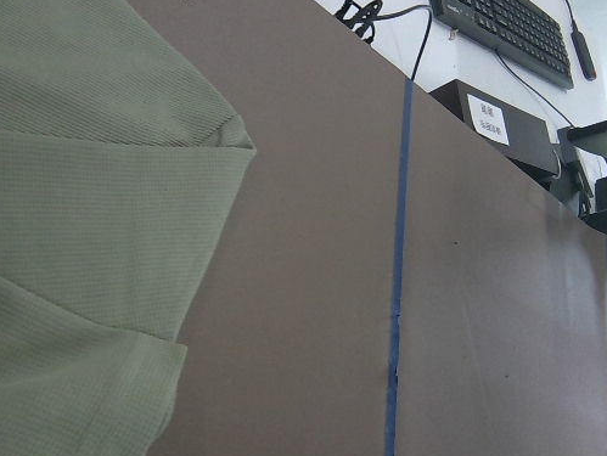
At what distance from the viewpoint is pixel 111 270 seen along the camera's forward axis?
272 mm

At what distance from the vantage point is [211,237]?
316 millimetres

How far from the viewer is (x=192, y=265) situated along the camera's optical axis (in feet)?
1.00

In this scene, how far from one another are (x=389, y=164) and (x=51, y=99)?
0.27m

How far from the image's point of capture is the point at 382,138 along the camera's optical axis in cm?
46.1

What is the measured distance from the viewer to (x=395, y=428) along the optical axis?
384mm

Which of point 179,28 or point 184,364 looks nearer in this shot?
point 184,364

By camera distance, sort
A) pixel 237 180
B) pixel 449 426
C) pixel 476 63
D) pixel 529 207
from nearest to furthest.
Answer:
pixel 237 180
pixel 449 426
pixel 529 207
pixel 476 63

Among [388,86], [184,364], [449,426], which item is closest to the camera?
[184,364]

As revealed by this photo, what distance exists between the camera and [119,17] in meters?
0.31

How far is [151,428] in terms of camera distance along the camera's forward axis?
0.24 m

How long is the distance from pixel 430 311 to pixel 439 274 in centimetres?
3.8

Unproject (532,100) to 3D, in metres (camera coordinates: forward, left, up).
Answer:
(0.971, -0.385, 0.215)

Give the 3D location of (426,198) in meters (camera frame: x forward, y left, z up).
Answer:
(0.483, -0.104, 0.025)

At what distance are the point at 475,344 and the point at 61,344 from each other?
1.128 feet

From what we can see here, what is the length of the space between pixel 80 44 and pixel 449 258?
32.9 centimetres

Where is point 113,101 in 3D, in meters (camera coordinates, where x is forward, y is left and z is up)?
(0.298, 0.100, 0.067)

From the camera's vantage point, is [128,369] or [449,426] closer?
[128,369]

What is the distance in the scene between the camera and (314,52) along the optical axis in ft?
1.41

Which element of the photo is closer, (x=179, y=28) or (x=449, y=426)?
(x=179, y=28)

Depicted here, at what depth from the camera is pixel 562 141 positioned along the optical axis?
0.89 meters

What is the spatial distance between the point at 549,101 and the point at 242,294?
2.916 feet

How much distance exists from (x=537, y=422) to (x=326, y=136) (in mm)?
326
